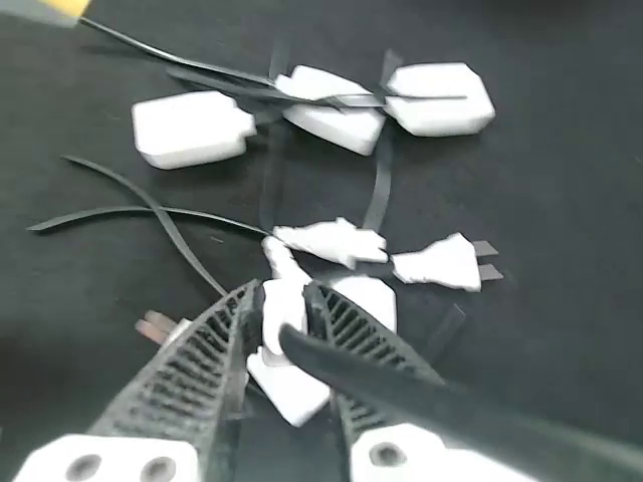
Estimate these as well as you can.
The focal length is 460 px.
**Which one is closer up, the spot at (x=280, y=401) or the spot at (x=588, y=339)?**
The spot at (x=280, y=401).

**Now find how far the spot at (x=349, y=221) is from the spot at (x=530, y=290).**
4 inches.

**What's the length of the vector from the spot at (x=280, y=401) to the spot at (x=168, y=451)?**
5 inches.

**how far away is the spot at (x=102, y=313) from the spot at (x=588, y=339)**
10 inches.

